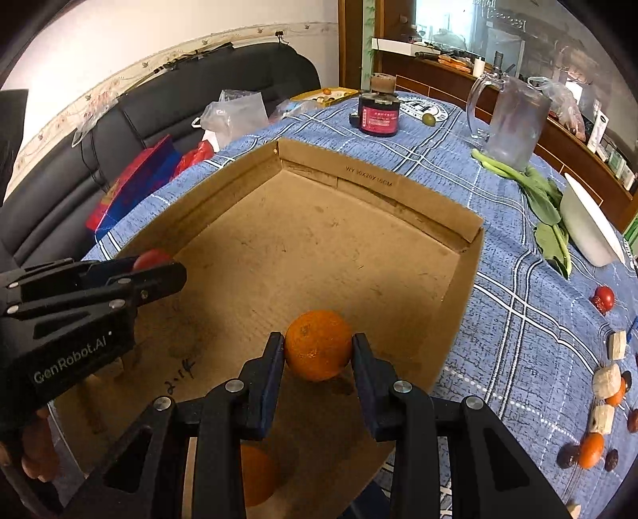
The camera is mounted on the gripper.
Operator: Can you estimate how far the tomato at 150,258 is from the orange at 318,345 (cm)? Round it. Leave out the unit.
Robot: 12
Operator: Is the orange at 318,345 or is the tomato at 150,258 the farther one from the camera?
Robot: tomato
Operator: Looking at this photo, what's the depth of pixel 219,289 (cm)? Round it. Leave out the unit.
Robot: 16
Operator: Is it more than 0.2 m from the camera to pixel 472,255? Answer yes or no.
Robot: no
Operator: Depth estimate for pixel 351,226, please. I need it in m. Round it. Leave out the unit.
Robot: 0.19
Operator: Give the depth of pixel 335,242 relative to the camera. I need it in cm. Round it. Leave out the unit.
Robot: 18
